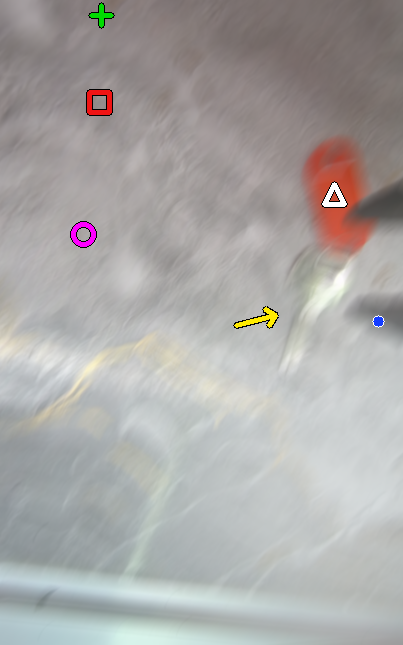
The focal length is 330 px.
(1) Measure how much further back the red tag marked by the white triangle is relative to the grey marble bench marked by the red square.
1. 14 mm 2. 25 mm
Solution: 2
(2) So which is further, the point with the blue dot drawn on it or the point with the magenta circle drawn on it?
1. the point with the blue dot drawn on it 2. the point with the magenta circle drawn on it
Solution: 2
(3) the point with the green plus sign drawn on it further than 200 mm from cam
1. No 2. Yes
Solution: 1
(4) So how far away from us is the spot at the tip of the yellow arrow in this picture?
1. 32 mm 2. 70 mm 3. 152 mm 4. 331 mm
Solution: 3
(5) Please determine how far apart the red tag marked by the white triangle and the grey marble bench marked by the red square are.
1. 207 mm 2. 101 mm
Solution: 2
